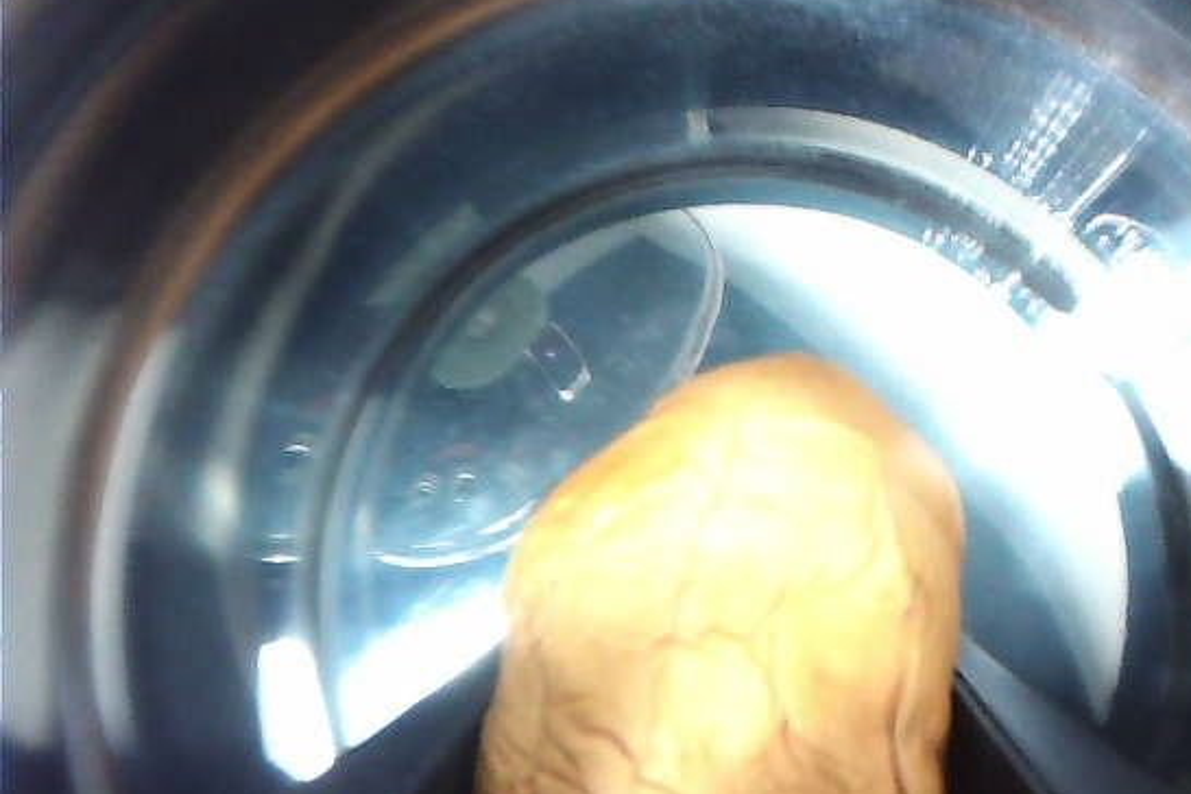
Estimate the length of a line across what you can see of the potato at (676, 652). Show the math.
Physical span: about 4.3 cm
Endpoints: (505, 643), (951, 667)
Span in pixels = sqrt((951 - 505)^2 + (667 - 643)^2) = 447 px
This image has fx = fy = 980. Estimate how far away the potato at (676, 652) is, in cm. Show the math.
Depth = focal length * physical span / span in pixels = 980 * 4.3 / 447 = 9.4 cm
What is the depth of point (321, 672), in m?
0.15
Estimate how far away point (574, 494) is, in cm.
10.0
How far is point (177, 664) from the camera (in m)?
0.14
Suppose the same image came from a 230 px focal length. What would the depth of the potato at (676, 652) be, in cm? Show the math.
Depth = focal length * physical span / span in pixels = 230 * 4.3 / 447 = 2.2 cm
